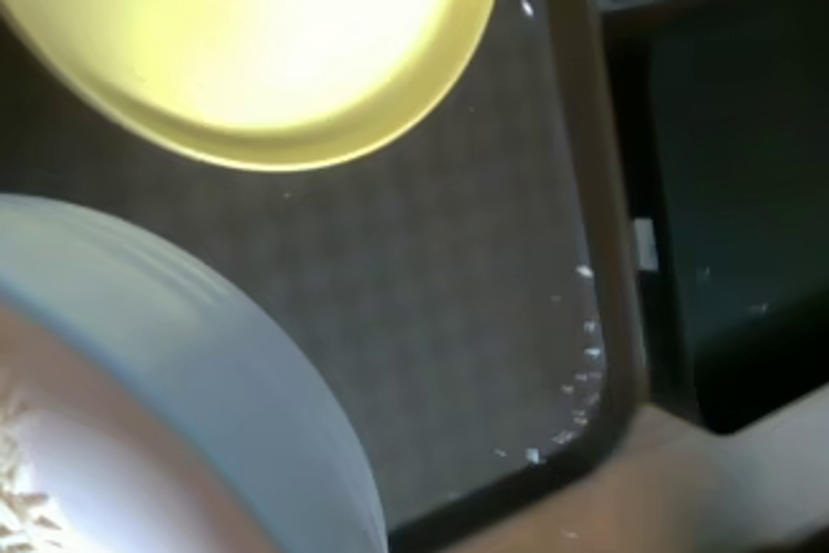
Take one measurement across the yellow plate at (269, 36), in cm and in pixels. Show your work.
Real size ≈ 15.1 cm
Edge pixels: (31, 44), (475, 44)
Size in the image = 475 − 31 = 444 px
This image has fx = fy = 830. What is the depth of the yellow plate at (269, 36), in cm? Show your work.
Distance = focal length × real size / size in the image = 830 × 15.1 / 444 = 28.2 cm
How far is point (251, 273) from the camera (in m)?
0.292
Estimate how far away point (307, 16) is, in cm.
28.5
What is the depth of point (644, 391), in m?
0.376
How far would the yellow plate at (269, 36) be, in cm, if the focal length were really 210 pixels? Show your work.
Distance = focal length × real size / size in the image = 210 × 15.1 / 444 = 7.1 cm
